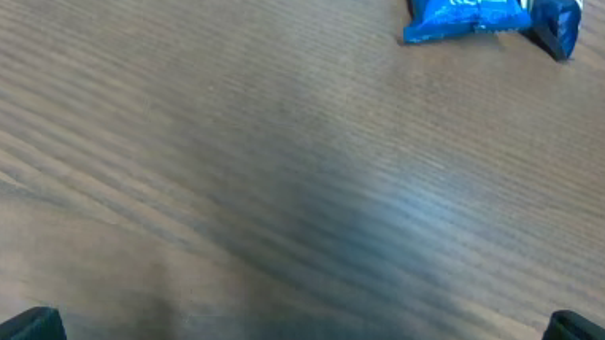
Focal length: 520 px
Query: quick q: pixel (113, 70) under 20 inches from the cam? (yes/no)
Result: yes
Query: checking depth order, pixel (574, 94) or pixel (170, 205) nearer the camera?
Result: pixel (170, 205)
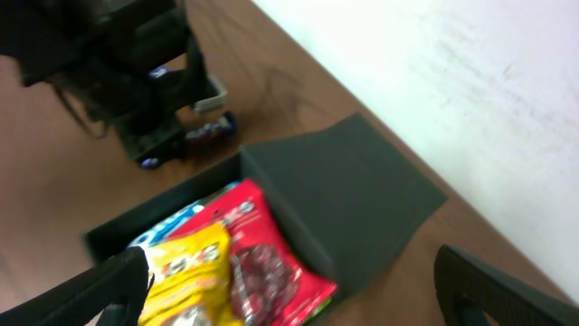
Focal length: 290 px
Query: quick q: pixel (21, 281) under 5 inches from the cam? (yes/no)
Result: no
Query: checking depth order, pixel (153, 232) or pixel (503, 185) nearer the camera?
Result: pixel (153, 232)
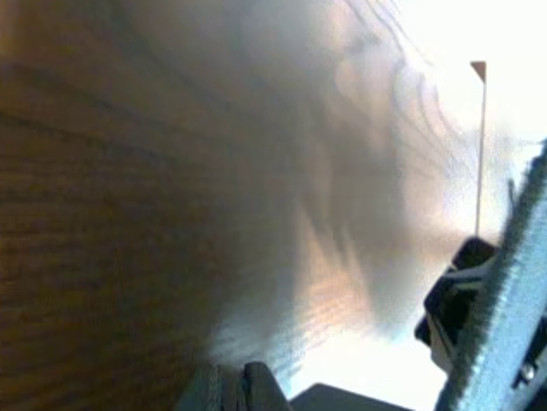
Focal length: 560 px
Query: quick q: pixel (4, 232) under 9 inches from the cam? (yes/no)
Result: yes
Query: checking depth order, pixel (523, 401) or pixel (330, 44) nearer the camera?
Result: pixel (523, 401)
